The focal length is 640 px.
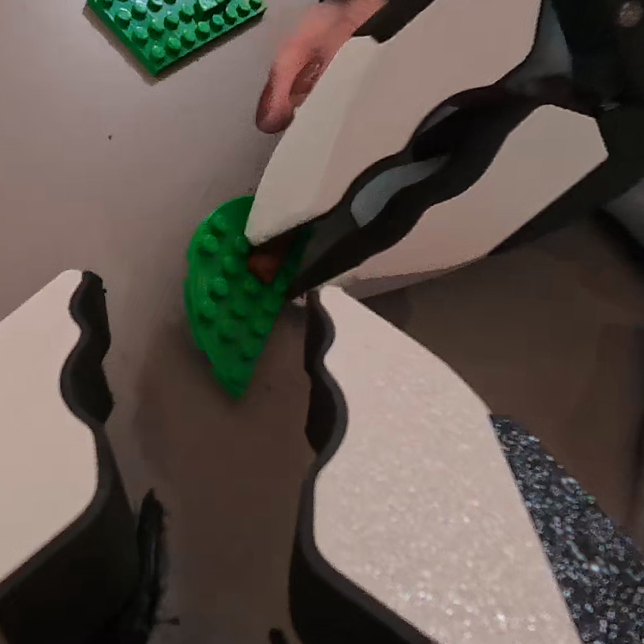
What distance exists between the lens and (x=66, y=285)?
0.113 m

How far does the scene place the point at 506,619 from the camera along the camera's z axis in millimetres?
69

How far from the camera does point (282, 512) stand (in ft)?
0.553

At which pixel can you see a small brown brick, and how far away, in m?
(268,262), 0.170 m

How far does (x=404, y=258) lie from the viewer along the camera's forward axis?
0.177 metres

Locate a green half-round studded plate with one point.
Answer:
[227, 312]

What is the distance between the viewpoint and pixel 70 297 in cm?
11.0

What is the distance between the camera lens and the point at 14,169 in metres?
0.159

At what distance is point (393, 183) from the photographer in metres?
0.224

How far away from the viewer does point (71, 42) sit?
7.29 inches

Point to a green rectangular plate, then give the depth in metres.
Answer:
[178,8], 0.214 metres
